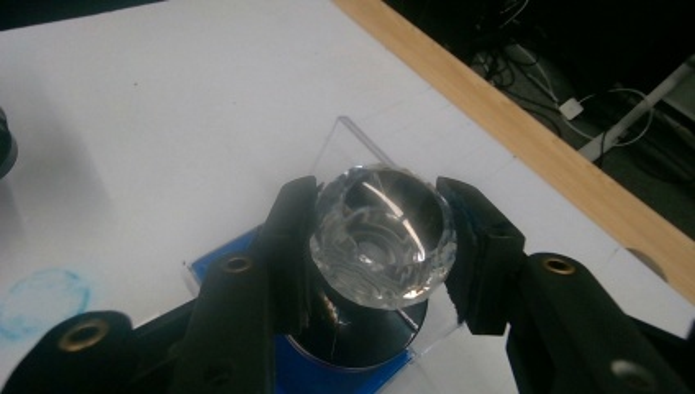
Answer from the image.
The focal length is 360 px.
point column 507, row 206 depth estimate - 323mm.
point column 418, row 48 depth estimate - 472mm.
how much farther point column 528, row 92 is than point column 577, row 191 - 1240mm.
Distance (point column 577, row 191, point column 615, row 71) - 1417mm.
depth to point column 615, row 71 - 1409mm.
